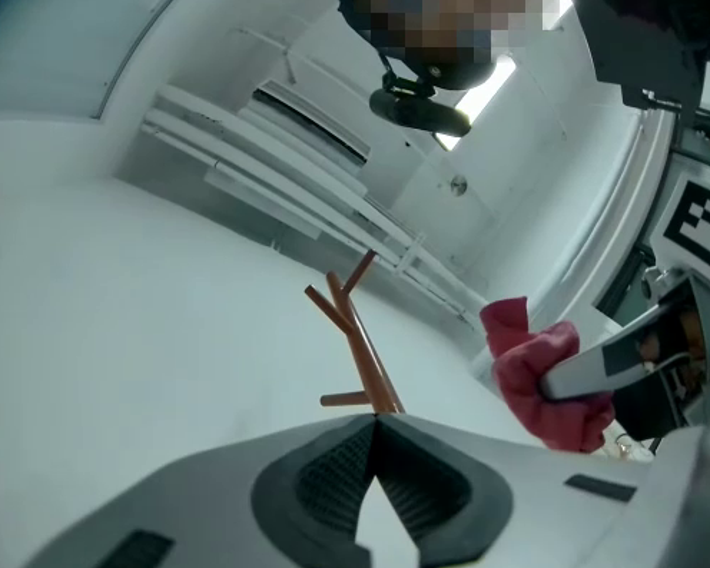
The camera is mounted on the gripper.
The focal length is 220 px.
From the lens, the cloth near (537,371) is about 11 centimeters away.
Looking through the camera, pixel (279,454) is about 6 centimeters away.
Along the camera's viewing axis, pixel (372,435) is 9 centimeters out.
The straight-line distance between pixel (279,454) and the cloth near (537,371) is 16 centimeters.
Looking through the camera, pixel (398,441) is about 7 centimeters away.
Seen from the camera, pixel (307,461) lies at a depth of 6 centimeters.
